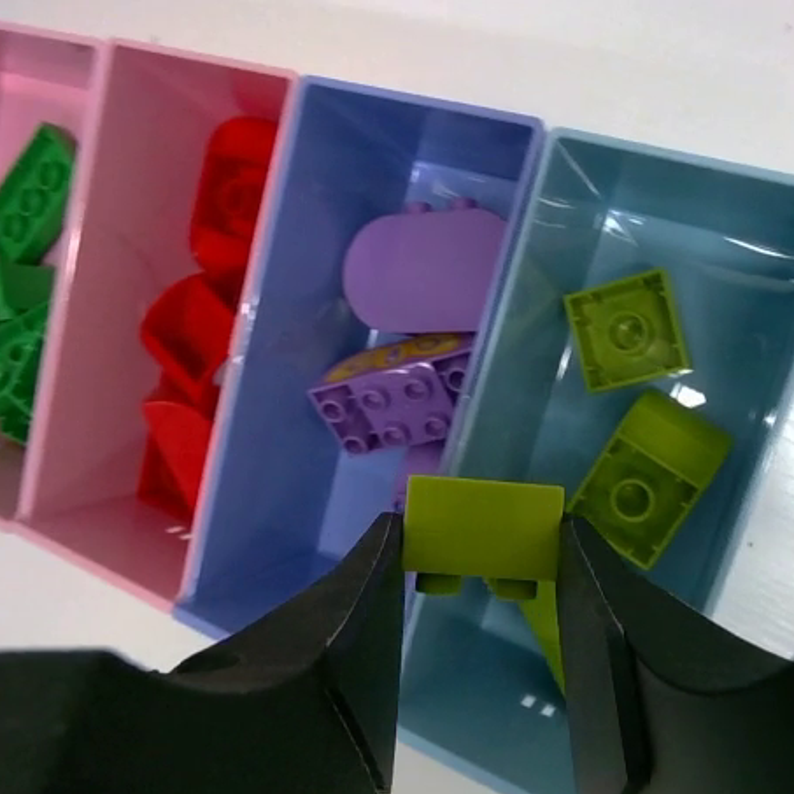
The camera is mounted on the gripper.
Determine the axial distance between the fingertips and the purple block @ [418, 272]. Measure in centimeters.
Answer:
10.3
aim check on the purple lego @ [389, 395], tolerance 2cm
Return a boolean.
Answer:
False
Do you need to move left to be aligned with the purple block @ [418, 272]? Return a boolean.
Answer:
True
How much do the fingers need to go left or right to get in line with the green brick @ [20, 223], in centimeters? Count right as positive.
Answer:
-21.1
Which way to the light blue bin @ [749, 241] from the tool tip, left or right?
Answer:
right
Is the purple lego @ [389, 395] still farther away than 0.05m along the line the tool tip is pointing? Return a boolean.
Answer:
True
